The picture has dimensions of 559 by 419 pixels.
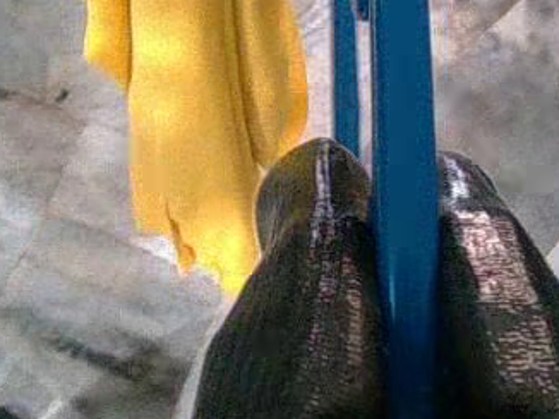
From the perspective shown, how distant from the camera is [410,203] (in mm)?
67

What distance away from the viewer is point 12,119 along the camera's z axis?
102.4cm

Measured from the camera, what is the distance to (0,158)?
995mm

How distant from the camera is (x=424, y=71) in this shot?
0.225 ft

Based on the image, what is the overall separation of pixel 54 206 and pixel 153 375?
0.271 meters

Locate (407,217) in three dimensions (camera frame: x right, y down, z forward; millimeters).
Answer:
(12, 1, 67)

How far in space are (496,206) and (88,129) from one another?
999 mm

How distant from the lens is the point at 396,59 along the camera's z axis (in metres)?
0.068

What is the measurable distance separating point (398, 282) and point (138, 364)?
84.2cm

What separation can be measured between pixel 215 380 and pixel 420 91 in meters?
0.033

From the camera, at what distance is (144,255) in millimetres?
934

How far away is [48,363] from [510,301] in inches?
34.54

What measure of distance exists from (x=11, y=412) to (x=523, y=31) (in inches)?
36.96

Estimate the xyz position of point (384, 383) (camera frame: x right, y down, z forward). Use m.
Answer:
(0.009, 0.015, 0.063)

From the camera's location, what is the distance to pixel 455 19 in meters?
1.141

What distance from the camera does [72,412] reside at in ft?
2.768

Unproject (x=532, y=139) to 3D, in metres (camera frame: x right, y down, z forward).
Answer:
(0.386, -0.105, 1.031)

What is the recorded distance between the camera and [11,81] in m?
1.055
